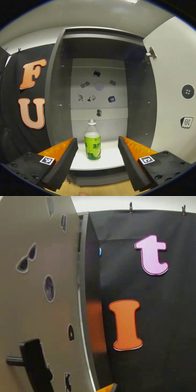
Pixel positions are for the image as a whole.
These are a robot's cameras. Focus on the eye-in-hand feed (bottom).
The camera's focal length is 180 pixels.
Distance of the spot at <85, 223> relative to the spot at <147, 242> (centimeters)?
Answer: Approx. 66.0 cm.
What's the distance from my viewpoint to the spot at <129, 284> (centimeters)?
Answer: Approx. 102.4 cm.
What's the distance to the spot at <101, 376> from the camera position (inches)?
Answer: Approx. 20.4 in.
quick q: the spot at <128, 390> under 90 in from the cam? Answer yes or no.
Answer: Yes.
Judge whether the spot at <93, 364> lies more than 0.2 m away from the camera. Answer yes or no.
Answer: Yes.
